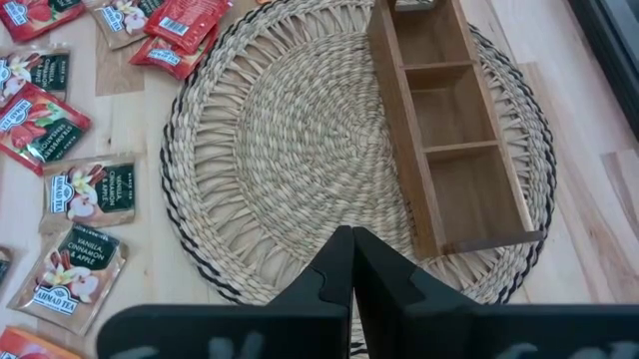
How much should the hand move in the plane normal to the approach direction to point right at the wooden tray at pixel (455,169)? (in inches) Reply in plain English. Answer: To center the wooden tray at pixel (455,169) on the tool axis, the gripper moves 4.5 inches to the right and 1.5 inches down.
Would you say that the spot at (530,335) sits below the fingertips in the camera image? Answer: Yes.
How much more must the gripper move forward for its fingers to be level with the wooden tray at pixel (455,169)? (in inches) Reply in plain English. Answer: Counting only the direction the gripper points, the wooden tray at pixel (455,169) is ahead of the jaw tips by 7.5 inches.
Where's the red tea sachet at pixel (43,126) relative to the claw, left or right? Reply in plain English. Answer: To center on the red tea sachet at pixel (43,126), the arm must translate left.
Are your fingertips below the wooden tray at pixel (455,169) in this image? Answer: Yes.
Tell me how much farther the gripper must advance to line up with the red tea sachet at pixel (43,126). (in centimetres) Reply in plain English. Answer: The forward distance from the fingertips along the gripper's pointing direction to the red tea sachet at pixel (43,126) is 19.7 centimetres.
